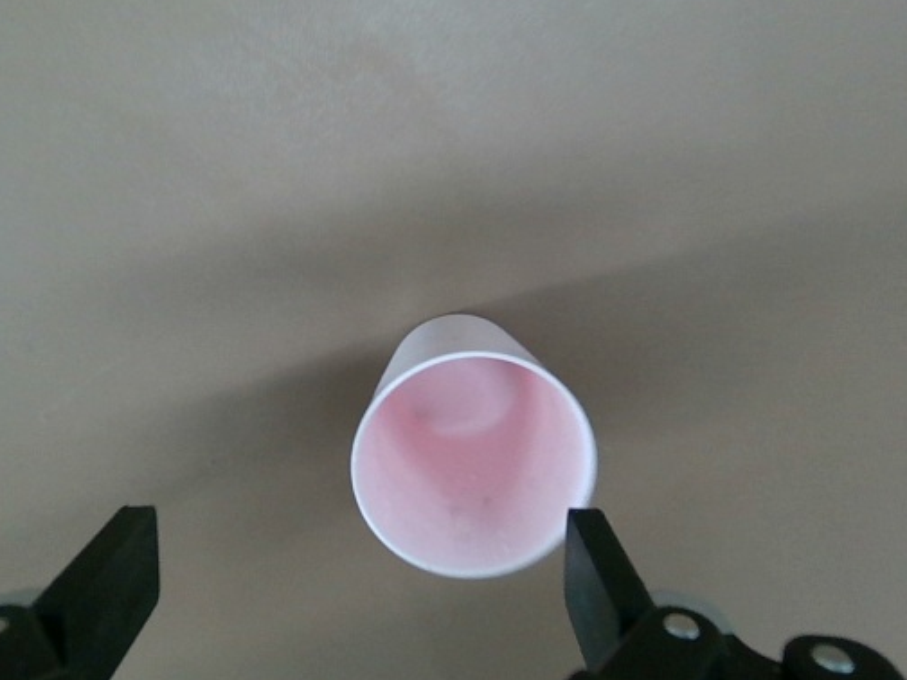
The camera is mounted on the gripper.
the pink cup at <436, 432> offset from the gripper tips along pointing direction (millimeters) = 126
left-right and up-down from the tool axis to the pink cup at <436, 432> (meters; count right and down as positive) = [0.022, 0.021]
